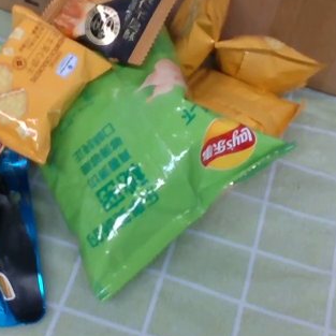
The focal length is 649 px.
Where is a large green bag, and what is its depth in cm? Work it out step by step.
Position in the image: (145, 159)
Opposite edges: (86, 88), (195, 220)
Apparent span = √((195 - 86)² + (220 - 88)²) = 171 px
True span ≈ 9.9 cm
Distance from the camera = focal length · true span / apparent span = 649 · 9.9 / 171 = 37.6 cm
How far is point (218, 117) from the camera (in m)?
0.36
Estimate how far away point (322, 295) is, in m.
0.38
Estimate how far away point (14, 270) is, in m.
0.36
